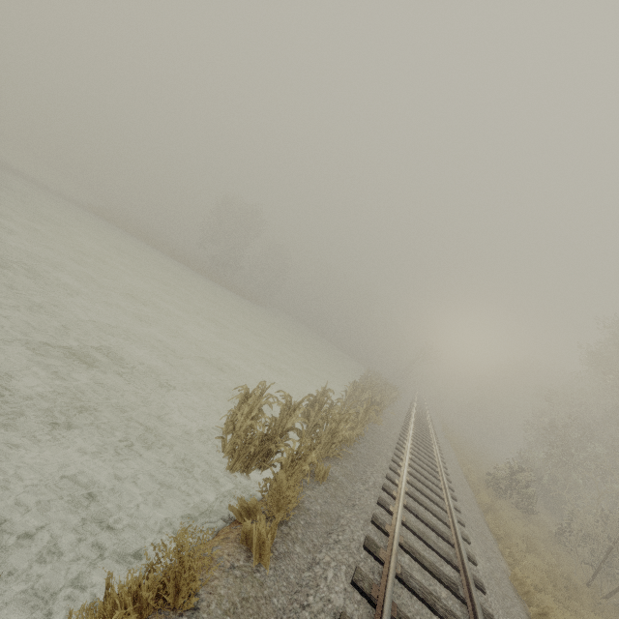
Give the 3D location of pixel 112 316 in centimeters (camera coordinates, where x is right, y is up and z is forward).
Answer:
(-688, -25, 1082)

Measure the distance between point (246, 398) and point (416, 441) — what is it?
12.1m

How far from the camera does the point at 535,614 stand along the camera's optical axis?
22.7 ft

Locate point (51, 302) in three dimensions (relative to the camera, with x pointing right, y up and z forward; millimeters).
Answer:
(-7593, 214, 9117)

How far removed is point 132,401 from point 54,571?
3.89 meters

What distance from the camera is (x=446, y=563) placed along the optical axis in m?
6.44

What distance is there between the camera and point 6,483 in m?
3.92

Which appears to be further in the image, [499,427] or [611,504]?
[499,427]

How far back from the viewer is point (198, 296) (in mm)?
25203

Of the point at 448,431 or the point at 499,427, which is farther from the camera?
the point at 499,427

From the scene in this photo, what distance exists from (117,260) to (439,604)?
72.1ft

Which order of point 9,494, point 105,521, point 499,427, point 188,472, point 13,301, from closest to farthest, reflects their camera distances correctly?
point 9,494, point 105,521, point 188,472, point 13,301, point 499,427

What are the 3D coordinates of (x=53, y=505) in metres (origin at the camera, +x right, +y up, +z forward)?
(-3.31, -2.53, 4.00)

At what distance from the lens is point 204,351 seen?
43.3 ft

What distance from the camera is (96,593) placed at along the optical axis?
11.2ft

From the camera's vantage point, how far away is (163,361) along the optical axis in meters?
9.92

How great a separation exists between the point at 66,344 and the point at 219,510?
5465 millimetres

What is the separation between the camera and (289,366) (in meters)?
20.6

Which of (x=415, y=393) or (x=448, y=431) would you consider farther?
(x=415, y=393)

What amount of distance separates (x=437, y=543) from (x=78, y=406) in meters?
8.17

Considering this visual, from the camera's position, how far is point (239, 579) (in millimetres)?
3639

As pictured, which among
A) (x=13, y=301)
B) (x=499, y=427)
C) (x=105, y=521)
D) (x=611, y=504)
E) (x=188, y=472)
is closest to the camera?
(x=105, y=521)
